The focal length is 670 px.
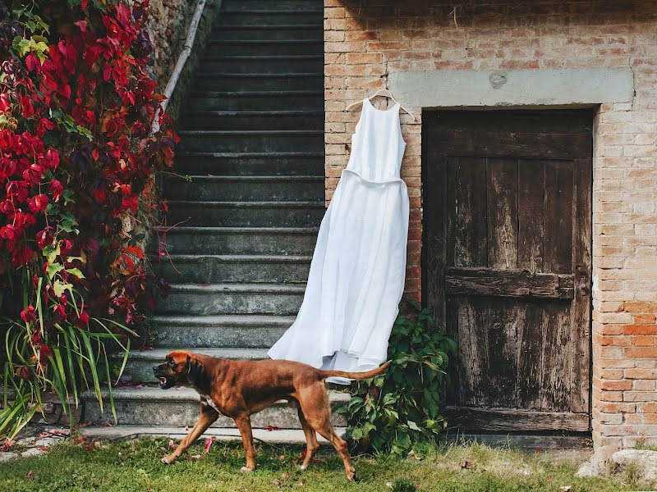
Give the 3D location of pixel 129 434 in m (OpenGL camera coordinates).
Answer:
(-1.32, -1.25, -4.44)

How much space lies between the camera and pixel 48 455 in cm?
404

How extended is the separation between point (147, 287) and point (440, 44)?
9.27ft

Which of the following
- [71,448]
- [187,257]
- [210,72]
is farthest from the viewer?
[210,72]

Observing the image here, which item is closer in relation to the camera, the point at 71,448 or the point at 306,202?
the point at 71,448

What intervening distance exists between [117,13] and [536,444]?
14.2ft

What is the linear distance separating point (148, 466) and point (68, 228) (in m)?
1.61

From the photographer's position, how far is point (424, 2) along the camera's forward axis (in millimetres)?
4808

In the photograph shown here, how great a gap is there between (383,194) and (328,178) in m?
0.47

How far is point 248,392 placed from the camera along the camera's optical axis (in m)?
3.88

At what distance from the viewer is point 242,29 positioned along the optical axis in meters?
7.89

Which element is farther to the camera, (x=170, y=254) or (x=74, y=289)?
(x=170, y=254)

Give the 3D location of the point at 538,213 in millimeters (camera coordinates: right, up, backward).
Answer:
(1525, 236, -4916)

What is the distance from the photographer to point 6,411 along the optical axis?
14.4 ft

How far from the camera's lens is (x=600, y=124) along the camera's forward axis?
471 cm

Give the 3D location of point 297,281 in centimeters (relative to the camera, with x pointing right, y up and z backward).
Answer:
(-26, -30, -564)

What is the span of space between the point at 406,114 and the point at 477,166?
0.66 metres

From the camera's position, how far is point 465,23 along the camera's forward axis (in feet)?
15.8

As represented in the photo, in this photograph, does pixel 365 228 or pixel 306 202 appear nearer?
pixel 365 228

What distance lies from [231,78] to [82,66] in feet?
9.07

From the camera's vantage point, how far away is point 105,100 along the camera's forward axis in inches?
198

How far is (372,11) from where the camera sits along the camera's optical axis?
484cm

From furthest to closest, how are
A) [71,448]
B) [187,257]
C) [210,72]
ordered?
[210,72], [187,257], [71,448]
